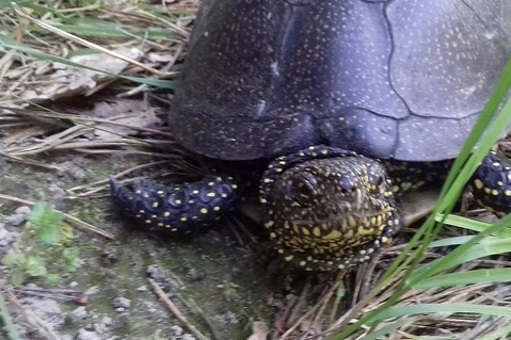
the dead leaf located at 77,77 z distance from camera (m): 0.360
